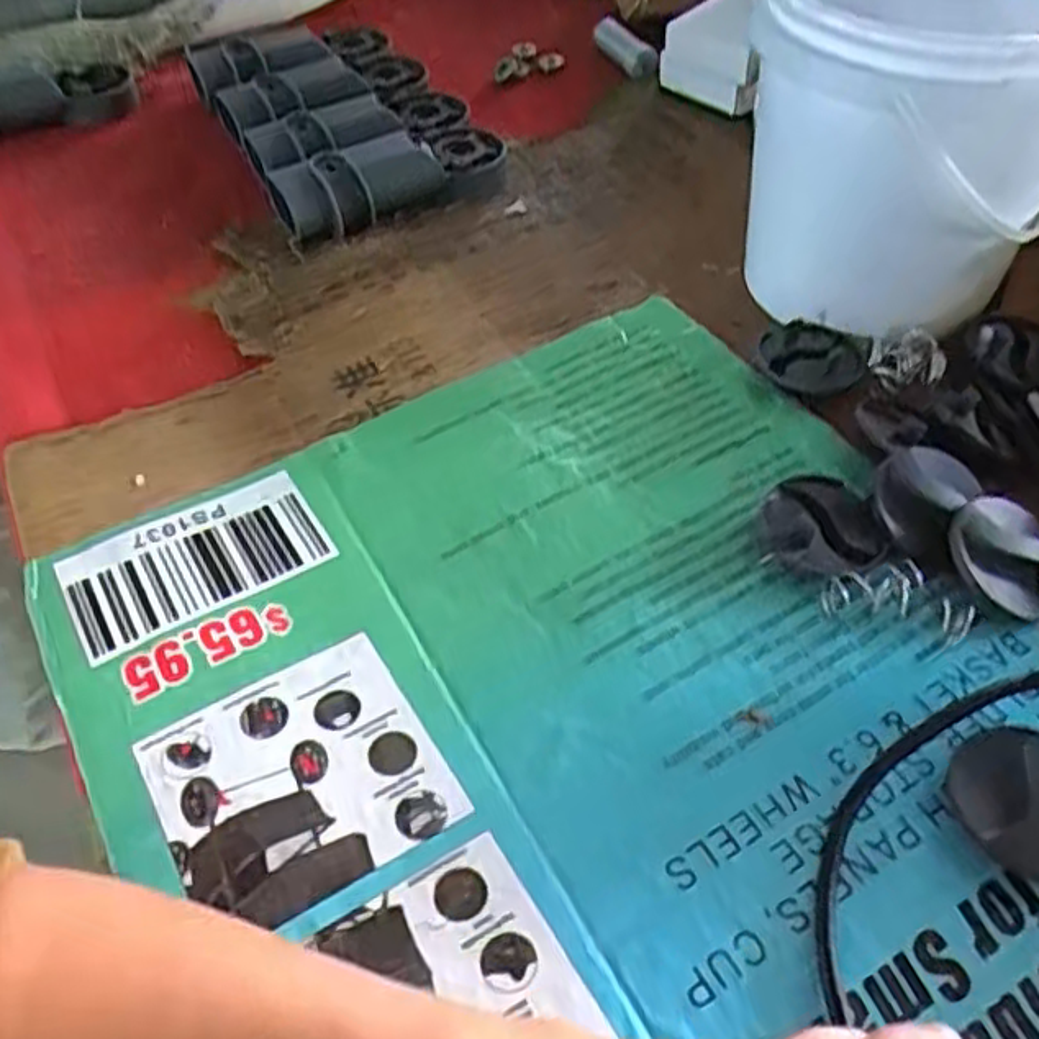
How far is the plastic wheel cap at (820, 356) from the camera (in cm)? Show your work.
Edge pixels: (757, 357), (868, 357)
Real size ≈ 6.0 cm
Apparent size = 868 - 757 = 111 px
Focal length ≈ 920 px
Distance = focal length * real size / apparent size = 920 * 6.0 / 111 = 49.7 cm
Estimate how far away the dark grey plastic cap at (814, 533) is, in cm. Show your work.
Edge pixels: (756, 528), (883, 528)
Real size ≈ 5.9 cm
Apparent size = 883 - 756 = 127 px
Distance = focal length * real size / apparent size = 920 * 5.9 / 127 = 42.7 cm
